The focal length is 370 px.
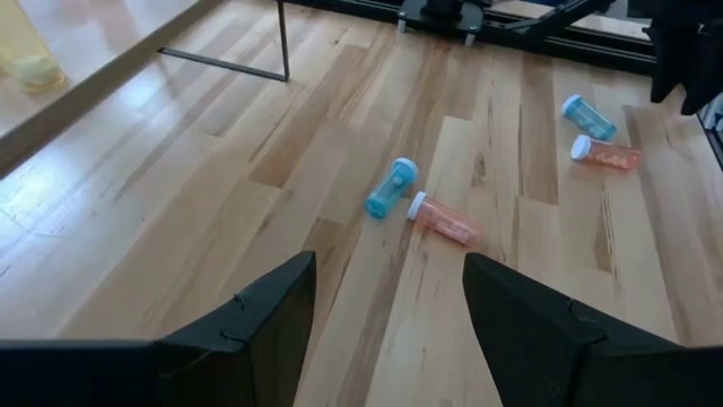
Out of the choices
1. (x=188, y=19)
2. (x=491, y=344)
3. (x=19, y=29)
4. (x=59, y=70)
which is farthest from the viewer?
(x=188, y=19)

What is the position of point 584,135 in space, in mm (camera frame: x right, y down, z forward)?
(241, -78, 397)

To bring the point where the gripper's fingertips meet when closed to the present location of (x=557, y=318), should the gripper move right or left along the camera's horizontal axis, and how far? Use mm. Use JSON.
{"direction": "right", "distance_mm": 26}

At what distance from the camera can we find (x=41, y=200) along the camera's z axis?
0.329 metres

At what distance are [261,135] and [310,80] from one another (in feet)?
0.380

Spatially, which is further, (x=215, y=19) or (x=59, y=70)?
(x=215, y=19)

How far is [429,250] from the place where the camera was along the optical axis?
0.321 meters

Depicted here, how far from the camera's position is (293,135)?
1.325ft

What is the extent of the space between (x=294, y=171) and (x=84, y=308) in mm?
204

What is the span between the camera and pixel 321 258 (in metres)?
0.310

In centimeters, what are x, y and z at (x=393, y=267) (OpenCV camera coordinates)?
(2.5, 5.1, 30.8)

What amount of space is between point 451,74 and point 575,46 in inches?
7.85

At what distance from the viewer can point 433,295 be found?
0.295m

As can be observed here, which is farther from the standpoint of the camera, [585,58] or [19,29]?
[585,58]

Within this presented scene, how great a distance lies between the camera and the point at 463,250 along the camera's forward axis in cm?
32.3

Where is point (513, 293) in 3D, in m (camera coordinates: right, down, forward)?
(0.033, 0.019, 0.080)

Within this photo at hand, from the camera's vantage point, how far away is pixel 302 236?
322mm

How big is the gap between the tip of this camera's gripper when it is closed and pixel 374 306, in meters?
0.186

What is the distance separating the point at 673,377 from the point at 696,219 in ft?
1.407

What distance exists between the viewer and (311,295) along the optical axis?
0.097 m

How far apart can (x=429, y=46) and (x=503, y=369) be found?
0.536 meters

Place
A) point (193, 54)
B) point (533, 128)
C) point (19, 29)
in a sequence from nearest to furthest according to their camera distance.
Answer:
point (19, 29) < point (533, 128) < point (193, 54)

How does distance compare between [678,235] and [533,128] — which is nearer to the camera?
[678,235]

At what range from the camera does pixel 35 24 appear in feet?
0.785

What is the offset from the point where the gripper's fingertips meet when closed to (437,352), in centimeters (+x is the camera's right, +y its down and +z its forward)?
(4.4, 8.8, 15.8)

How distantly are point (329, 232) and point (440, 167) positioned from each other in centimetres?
14.0

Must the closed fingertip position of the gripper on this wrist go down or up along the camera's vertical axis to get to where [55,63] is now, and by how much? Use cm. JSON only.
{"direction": "up", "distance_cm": 9.9}
